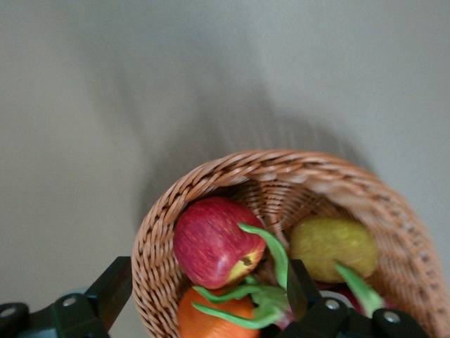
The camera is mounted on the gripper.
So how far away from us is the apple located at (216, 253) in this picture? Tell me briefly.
0.196 m.
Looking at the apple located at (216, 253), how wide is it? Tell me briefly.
I'd say 0.070 m.
